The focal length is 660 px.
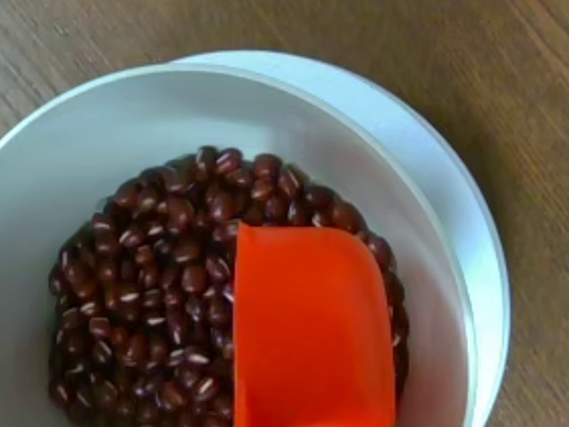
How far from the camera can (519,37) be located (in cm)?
20.9

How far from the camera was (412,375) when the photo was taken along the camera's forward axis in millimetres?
150

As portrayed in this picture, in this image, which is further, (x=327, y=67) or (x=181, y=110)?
(x=327, y=67)

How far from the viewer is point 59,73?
232mm

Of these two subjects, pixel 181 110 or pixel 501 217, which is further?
pixel 501 217

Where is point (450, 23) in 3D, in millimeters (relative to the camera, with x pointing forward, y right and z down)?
(212, 51, -59)

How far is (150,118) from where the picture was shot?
0.156m

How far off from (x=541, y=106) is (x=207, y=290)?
0.117m

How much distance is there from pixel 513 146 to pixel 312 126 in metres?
0.088

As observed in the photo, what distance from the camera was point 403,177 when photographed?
12.7 cm

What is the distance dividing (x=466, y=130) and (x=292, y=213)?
0.073 metres

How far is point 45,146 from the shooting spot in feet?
0.489

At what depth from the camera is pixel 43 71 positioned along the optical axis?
0.233m

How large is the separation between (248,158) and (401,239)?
0.156 ft

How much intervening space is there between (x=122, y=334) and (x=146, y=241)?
2.6 centimetres

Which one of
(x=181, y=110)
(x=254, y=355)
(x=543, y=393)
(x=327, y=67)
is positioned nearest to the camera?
(x=254, y=355)

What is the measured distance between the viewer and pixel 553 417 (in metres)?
0.203

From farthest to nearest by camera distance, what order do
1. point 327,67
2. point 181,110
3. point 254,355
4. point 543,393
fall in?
point 543,393 → point 327,67 → point 181,110 → point 254,355

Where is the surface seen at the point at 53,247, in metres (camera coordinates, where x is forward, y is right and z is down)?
(0.174, -0.062, 0.009)

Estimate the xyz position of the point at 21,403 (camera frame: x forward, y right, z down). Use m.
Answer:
(0.164, -0.068, 0.049)

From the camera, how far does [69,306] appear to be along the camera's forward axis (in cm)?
17.7

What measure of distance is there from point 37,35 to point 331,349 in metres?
0.182

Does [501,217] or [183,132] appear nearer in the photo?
[183,132]
